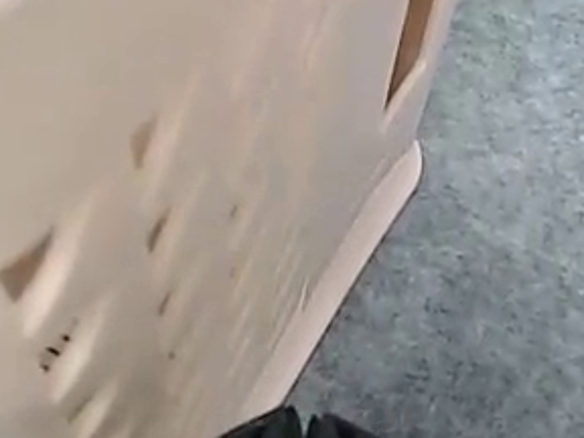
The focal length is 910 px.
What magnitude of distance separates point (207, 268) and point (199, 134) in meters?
0.030

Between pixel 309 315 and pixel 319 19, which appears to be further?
pixel 309 315

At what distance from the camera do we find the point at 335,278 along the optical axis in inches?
8.55

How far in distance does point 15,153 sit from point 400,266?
0.166 metres

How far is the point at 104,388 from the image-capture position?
10.9 cm

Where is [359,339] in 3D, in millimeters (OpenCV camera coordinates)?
(16, 29, 216)

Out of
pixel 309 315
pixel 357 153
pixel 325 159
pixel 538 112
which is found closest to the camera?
pixel 325 159

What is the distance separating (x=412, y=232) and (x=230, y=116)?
0.137 m

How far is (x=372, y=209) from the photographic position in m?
0.227

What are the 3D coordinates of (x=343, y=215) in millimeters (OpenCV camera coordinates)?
(11, -1, 203)

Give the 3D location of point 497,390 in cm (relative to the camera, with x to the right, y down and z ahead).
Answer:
(4.8, 4.0, 21.0)

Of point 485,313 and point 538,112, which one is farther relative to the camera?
point 538,112

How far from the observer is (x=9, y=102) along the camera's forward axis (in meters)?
0.065

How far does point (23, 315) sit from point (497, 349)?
0.503ft

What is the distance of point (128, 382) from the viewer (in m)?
0.114

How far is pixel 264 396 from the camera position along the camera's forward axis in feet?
0.666

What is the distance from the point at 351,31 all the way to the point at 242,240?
0.033 meters

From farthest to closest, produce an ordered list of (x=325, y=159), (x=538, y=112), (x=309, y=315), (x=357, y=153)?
(x=538, y=112) → (x=309, y=315) → (x=357, y=153) → (x=325, y=159)

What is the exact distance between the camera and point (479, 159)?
0.809 ft

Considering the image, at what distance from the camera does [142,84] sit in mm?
80

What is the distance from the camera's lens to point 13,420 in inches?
3.82

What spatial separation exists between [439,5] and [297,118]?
2.70 inches

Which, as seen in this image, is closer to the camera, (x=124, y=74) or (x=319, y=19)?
(x=124, y=74)
